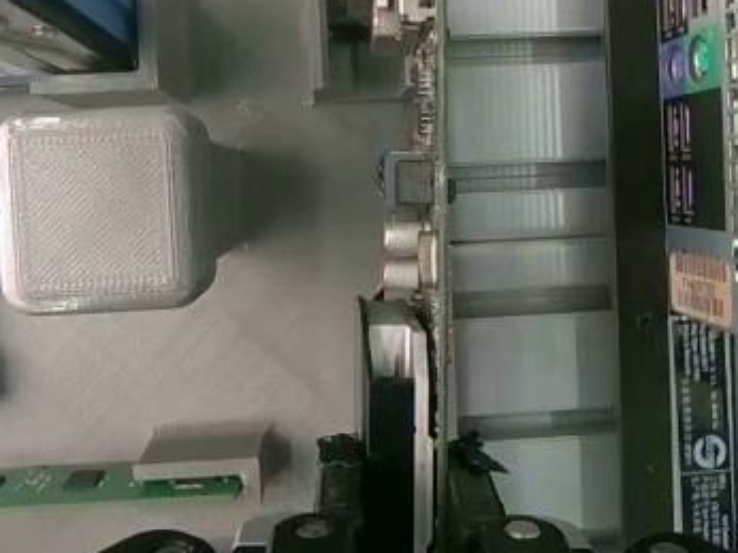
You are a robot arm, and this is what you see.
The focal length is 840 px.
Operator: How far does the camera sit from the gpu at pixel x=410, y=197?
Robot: 5.7in
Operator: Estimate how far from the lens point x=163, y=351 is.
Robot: 10.4in
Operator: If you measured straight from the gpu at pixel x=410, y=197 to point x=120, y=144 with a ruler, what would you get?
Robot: 2.0in
